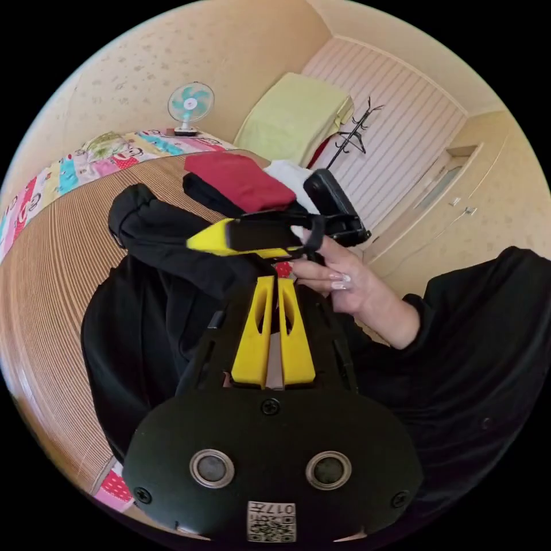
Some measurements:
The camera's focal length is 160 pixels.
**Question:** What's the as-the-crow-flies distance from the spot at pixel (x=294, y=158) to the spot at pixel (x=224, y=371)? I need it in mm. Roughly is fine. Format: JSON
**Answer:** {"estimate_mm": 1866}

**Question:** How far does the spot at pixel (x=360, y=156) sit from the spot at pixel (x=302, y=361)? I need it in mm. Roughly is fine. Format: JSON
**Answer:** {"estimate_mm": 2232}

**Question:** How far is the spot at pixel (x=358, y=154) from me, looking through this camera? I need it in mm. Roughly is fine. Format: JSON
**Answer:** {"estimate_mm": 1416}

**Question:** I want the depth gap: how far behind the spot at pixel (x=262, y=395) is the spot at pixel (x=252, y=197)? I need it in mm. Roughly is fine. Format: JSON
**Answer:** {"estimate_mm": 369}

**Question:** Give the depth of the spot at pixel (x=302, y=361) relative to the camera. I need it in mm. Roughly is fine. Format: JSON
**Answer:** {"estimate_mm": 67}

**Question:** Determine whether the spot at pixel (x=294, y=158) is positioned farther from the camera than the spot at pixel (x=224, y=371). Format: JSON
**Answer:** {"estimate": true}

